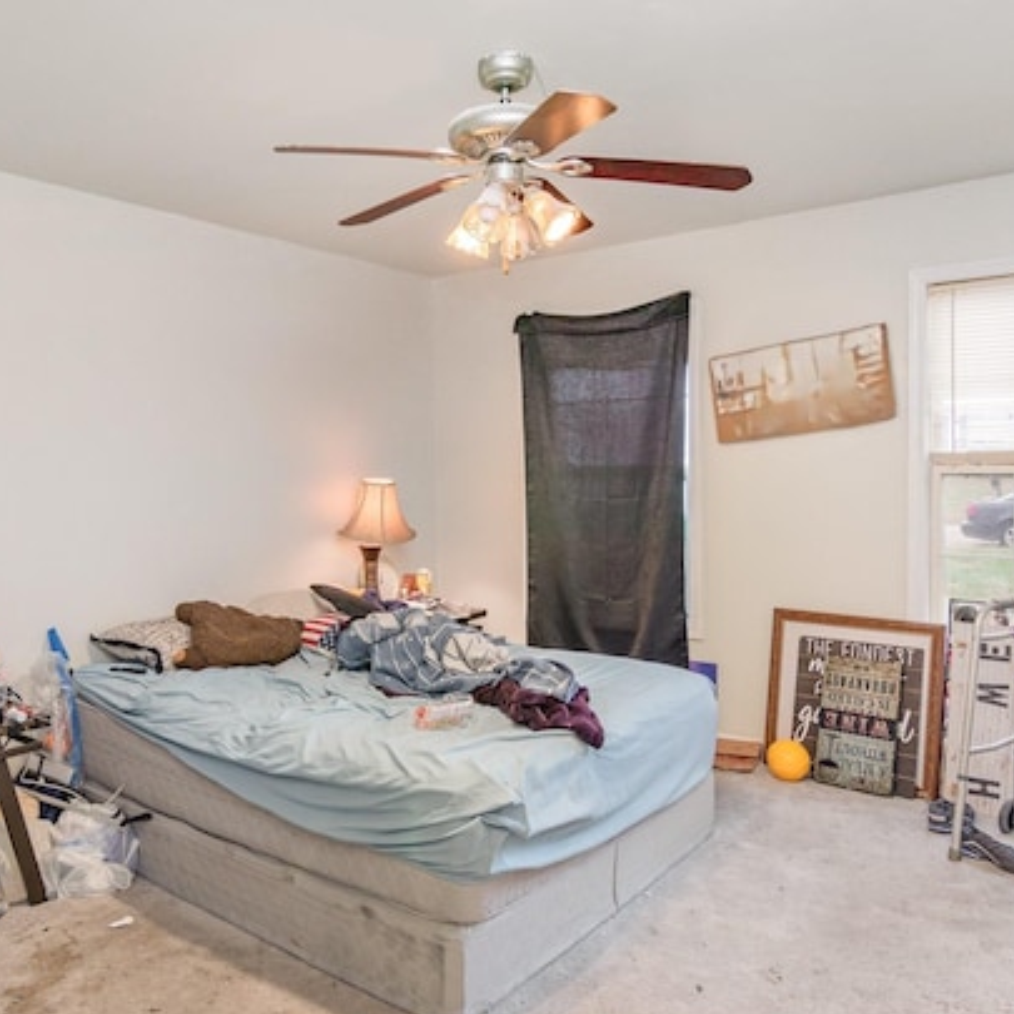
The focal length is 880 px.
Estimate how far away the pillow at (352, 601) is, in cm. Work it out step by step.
Edges: (308, 586), (385, 608)
Actual size ≈ 36.4 cm
Size in the image = √((385 - 308)² + (608 - 586)²) = 80 px
Depth = focal length · actual size / size in the image = 880 · 36.4 / 80 = 400.4 cm
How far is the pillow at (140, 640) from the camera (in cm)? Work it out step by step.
Edges: (92, 642), (188, 627)
Actual size ≈ 38.0 cm
Size in the image = √((188 - 92)² + (642 - 627)²) = 97 px
Depth = focal length · actual size / size in the image = 880 · 38.0 / 97 = 344.7 cm
